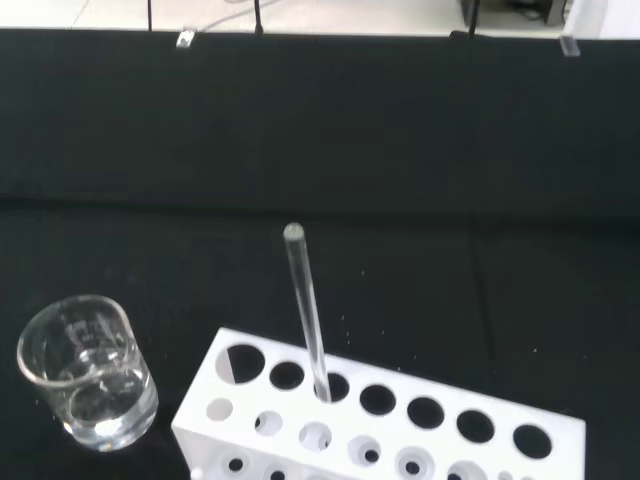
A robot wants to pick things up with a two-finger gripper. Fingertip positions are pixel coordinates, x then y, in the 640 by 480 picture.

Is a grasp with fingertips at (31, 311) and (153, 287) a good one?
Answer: No

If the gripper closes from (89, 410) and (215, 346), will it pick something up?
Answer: No

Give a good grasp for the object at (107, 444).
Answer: [[18, 400], [149, 329]]

